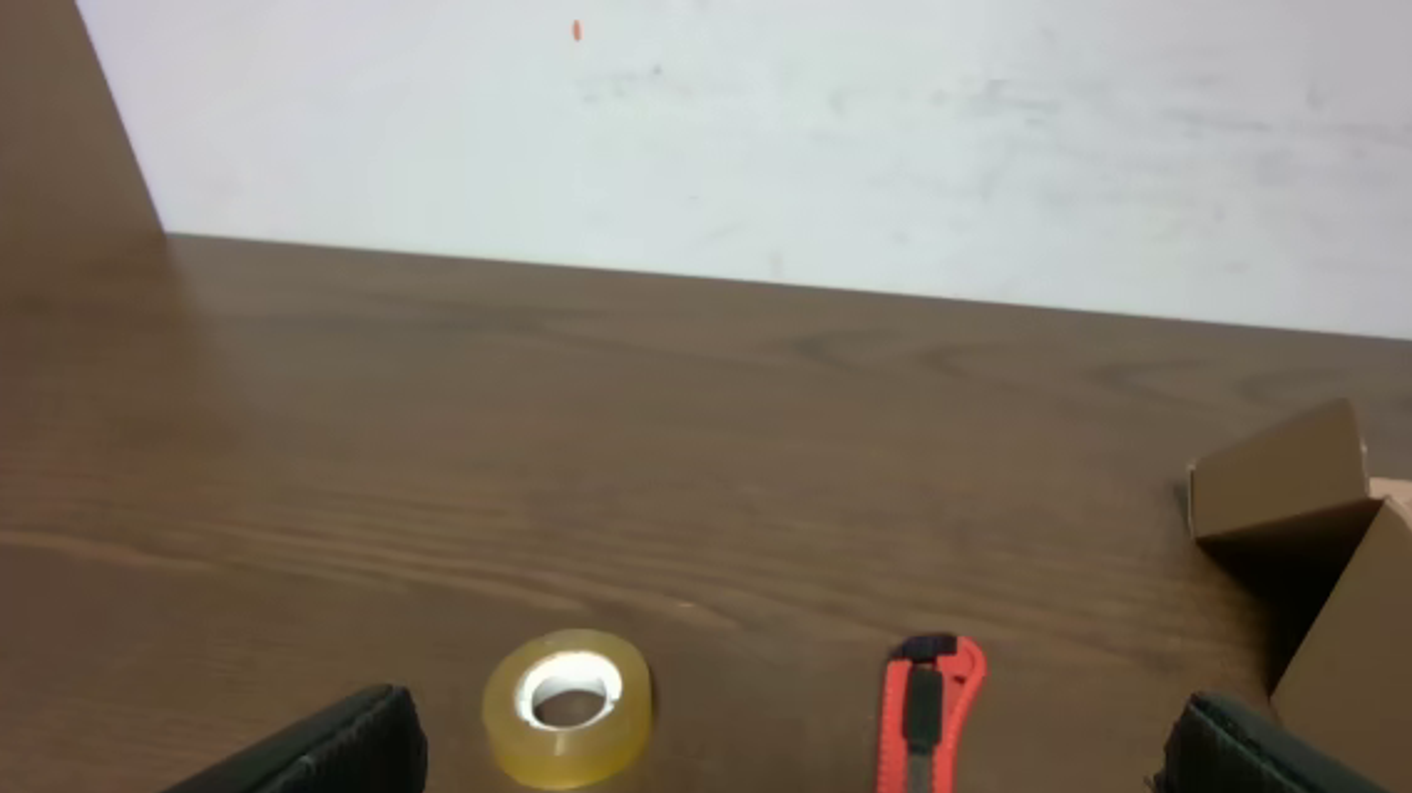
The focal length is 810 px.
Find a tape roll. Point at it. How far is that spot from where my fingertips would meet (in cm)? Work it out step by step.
Where the fingertips would meet: pixel (781, 735), depth: about 9.5 cm
Tape roll: pixel (575, 660), depth: about 29.0 cm
Forward = object depth - fingertip depth = 29.0 - 9.5 = 19.5 cm
Right of the fingertips: about -7.6 cm
Down from the fingertips: about 4.2 cm
Distance = sqrt(forward^2 + right^2 + down^2) = sqrt(19.5^2 + (-7.6)^2 + 4.2^2) = 21.3 cm
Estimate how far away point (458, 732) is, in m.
0.28
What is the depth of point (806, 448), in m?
0.44
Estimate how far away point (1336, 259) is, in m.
0.55
